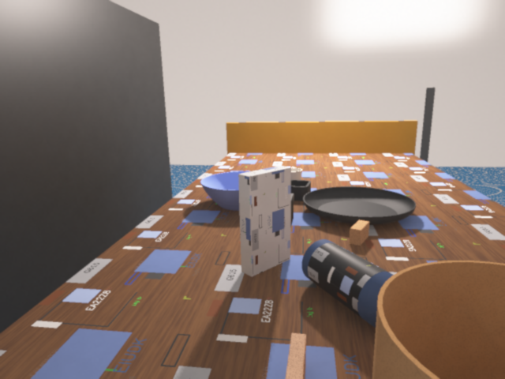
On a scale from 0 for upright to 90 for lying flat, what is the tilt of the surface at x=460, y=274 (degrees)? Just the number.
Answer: 0
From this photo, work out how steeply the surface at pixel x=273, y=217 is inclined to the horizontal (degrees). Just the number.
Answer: 90
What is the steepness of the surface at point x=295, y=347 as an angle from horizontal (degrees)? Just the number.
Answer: 0
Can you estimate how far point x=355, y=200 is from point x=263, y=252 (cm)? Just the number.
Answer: 44.4
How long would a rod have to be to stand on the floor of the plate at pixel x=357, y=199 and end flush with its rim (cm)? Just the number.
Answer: 2.9
